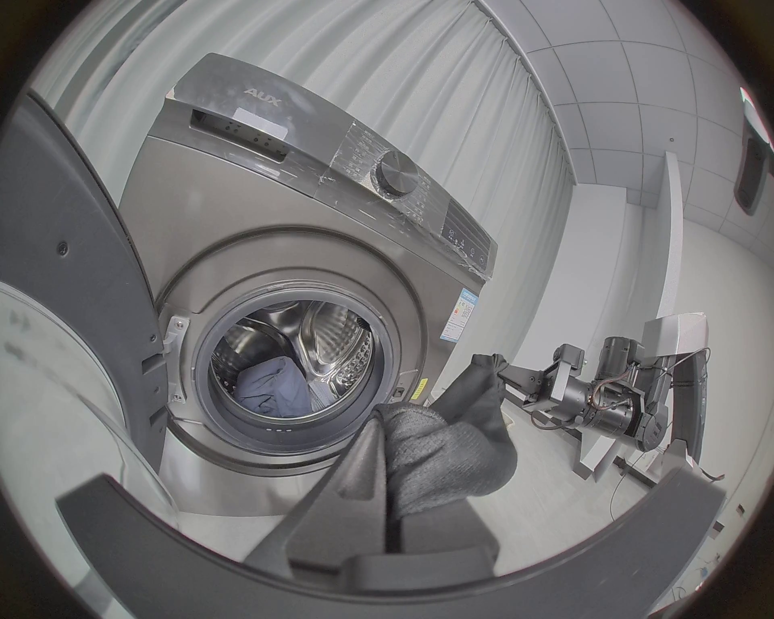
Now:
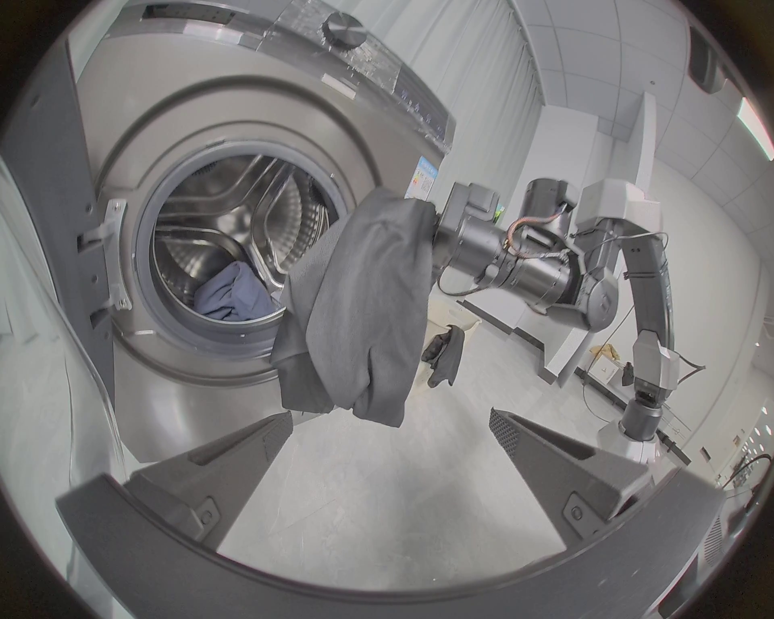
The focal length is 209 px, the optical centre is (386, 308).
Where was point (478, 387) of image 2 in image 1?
[505, 486]
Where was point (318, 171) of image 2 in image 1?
[368, 313]
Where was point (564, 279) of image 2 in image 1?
moved
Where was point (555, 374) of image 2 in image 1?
[591, 468]
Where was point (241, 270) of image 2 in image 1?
[286, 365]
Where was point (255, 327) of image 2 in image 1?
[295, 425]
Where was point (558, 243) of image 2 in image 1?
moved
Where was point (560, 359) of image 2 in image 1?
[598, 451]
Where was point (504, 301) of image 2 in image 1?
hidden
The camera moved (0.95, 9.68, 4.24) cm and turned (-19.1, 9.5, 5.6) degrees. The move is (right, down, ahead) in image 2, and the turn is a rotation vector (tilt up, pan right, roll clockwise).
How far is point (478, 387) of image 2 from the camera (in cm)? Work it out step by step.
Same point in image 1: (505, 486)
Lens distortion: too large to triangulate
Estimated depth ≈ 104.6 cm
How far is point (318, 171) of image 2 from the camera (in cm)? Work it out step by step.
Same point in image 1: (368, 313)
Lens distortion: too large to triangulate
Estimated depth ≈ 24.2 cm
